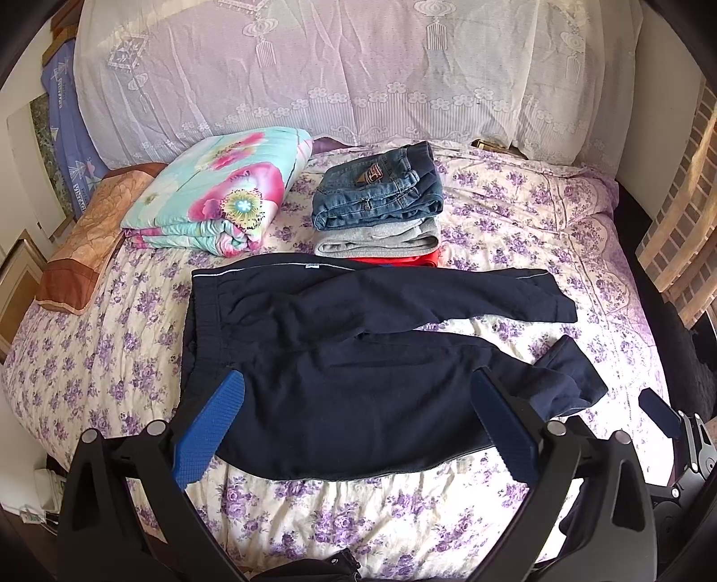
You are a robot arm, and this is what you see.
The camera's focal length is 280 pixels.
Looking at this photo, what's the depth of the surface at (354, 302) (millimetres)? about 429 millimetres
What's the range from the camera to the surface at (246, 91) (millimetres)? about 588 millimetres
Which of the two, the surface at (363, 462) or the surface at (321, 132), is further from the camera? the surface at (321, 132)
